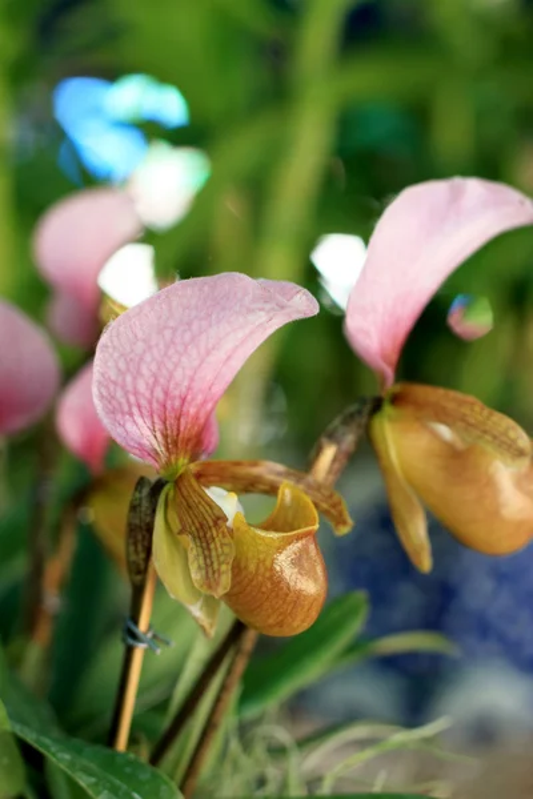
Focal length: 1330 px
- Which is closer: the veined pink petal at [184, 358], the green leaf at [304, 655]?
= veined pink petal
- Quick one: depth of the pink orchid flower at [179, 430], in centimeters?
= 28.0
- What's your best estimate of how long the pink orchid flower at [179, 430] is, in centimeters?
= 7.3
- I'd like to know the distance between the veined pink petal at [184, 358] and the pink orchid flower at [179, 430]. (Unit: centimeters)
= 1.8
